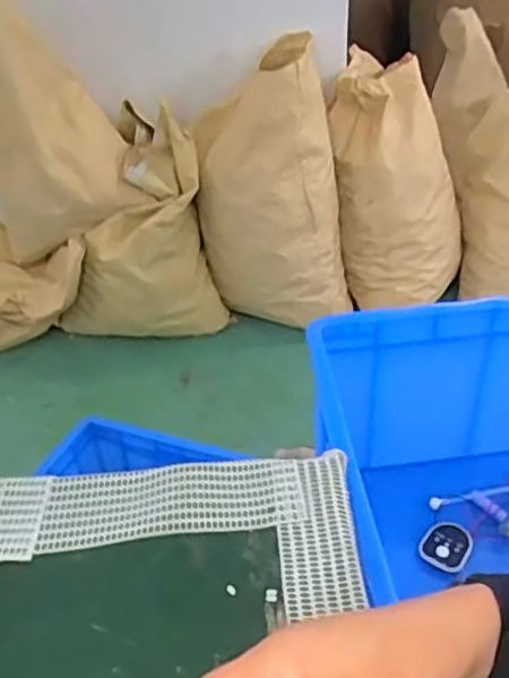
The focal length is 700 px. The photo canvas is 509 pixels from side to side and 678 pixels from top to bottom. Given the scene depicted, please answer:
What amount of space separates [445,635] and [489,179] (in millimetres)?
1580

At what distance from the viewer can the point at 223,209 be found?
64.60 inches

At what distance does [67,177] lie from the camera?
5.221 feet

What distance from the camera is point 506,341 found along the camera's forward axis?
740 mm

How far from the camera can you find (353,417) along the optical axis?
0.795 meters

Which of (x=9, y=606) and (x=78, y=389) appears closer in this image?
(x=9, y=606)

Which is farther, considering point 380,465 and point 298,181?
point 298,181

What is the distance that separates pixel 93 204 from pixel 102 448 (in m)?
0.606

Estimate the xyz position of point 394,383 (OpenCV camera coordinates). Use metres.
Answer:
(0.154, 0.049, 0.767)

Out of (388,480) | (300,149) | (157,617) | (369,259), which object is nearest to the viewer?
(157,617)

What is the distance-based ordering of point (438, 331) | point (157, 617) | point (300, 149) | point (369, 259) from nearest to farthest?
point (157, 617), point (438, 331), point (300, 149), point (369, 259)

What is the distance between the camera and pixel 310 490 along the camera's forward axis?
468mm

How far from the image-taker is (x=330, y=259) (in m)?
1.685

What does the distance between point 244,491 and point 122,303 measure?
51.78 inches

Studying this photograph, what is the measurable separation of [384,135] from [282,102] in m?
0.254

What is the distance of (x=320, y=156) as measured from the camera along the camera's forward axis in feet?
5.205

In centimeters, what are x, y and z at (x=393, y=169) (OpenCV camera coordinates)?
(31.2, -38.0, 159.4)

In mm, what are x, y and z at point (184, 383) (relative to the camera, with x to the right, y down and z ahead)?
(-164, 105, 1669)

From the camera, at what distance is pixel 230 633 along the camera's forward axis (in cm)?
39.4

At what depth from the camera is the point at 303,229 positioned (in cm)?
163.5

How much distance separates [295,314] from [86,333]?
21.89 inches

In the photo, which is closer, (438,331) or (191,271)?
(438,331)

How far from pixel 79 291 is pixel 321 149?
66.6 centimetres
